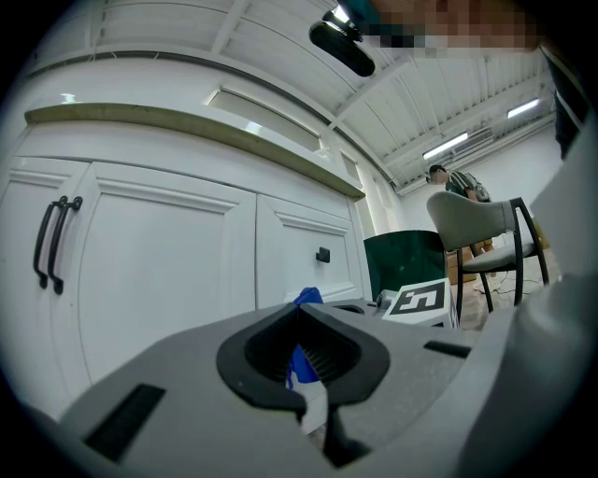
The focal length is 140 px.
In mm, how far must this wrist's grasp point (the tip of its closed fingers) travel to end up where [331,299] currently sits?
192

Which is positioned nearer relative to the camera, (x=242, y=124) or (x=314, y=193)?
(x=242, y=124)

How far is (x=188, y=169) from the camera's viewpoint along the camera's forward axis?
17.6 centimetres

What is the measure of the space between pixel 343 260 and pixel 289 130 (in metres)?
1.88

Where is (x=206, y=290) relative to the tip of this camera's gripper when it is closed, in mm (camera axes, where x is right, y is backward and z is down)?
(-124, -49, 15)

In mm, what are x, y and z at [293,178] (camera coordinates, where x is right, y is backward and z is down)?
(-7, -312, -137)

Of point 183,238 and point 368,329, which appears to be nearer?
point 368,329

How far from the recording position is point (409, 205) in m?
3.33

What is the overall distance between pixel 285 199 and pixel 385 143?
11.066ft

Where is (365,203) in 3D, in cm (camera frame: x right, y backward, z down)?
(118.9, -225.8, -60.3)

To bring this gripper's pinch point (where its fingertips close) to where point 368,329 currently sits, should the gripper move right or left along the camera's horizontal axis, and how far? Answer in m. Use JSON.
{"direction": "right", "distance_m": 0.032}

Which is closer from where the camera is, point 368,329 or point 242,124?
point 368,329

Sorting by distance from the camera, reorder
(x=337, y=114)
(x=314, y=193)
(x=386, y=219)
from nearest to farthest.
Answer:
(x=314, y=193) < (x=337, y=114) < (x=386, y=219)

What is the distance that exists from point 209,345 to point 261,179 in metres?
0.26

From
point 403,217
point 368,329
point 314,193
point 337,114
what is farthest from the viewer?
point 403,217

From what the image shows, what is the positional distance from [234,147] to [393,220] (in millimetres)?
3396

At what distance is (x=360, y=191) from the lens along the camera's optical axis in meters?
0.43

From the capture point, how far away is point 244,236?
0.680 ft

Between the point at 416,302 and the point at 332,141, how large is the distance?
2.37m

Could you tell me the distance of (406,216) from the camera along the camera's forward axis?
3365 millimetres

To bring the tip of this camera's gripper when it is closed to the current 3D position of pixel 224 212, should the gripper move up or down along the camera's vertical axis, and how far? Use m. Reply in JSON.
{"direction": "up", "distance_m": 0.092}

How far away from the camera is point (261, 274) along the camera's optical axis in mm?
207

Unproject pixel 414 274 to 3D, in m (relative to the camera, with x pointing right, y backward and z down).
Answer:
(0.654, -0.640, 0.207)

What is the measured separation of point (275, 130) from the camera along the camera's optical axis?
1384 mm

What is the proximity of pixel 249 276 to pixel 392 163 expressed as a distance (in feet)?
12.58

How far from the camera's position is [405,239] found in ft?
2.18

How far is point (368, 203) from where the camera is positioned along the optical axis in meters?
2.32
